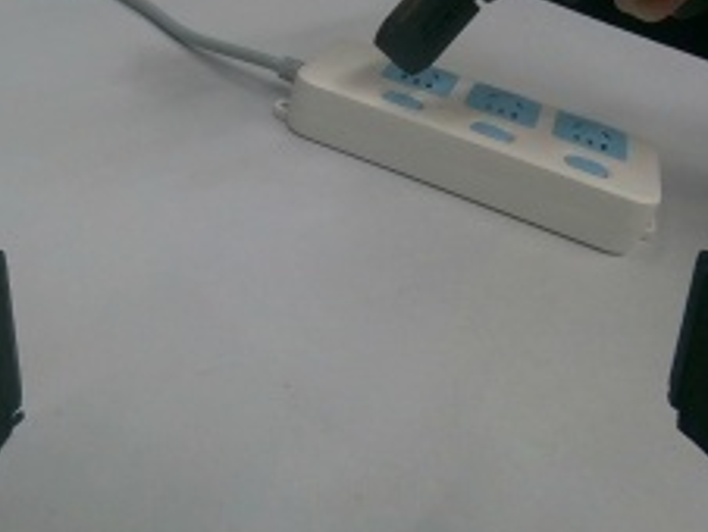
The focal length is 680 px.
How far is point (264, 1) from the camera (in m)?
0.465
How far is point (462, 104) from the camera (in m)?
0.318
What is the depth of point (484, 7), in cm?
54.5
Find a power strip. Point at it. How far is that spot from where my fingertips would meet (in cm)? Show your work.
Where the fingertips would meet: at (340, 274), depth ≈ 11.4 cm
Power strip: at (499, 148), depth ≈ 28.9 cm
Forward = object depth - fingertip depth = 28.9 - 11.4 = 17.5 cm
Right of the fingertips ≈ 8.3 cm
Down from the fingertips ≈ -4.2 cm
Straight-line distance = sqrt(forward^2 + right^2 + down^2) = sqrt(17.5^2 + 8.3^2 + (-4.2)^2) = 19.8 cm
